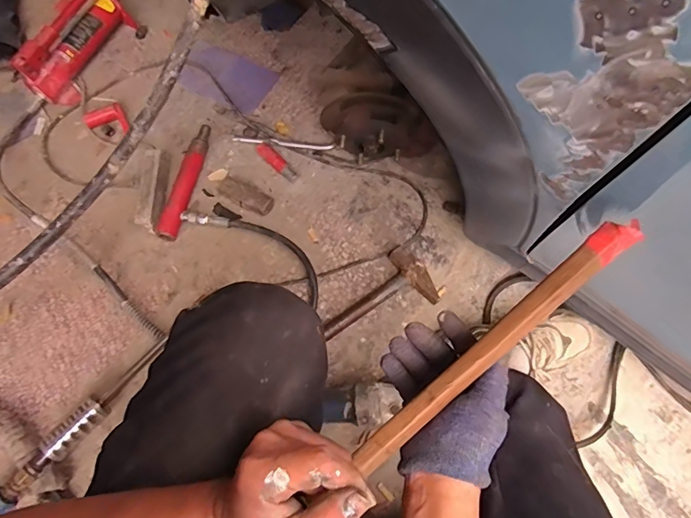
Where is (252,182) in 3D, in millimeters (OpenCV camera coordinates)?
(-196, -161, 948)

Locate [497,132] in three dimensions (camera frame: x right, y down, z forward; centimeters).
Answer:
(16.8, -14.0, 49.9)

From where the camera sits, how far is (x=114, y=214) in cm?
89.6

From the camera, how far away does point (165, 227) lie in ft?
2.86

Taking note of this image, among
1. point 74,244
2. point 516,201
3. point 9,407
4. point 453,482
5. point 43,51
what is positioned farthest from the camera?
point 43,51

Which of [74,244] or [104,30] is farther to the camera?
[104,30]

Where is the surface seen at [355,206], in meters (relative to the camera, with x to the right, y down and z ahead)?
(0.020, -0.108, 0.923)

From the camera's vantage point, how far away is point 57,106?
103.2cm

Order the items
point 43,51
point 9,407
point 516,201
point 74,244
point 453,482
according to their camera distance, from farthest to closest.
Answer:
point 43,51
point 74,244
point 9,407
point 516,201
point 453,482

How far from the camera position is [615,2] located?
31.8 cm

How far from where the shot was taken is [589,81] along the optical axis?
0.38m

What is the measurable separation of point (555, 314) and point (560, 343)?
0.06 m

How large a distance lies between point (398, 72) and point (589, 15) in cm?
21.2

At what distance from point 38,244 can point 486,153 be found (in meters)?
0.59

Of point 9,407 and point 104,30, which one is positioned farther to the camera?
point 104,30

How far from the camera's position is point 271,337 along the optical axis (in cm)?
41.4

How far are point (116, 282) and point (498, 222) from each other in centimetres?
71.1

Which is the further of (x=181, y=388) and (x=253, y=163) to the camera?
(x=253, y=163)

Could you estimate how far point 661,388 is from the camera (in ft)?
2.73

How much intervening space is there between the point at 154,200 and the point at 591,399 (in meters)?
0.88

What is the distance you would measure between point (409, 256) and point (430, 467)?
0.49m

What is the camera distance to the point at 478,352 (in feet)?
1.32

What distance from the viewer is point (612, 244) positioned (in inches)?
16.57
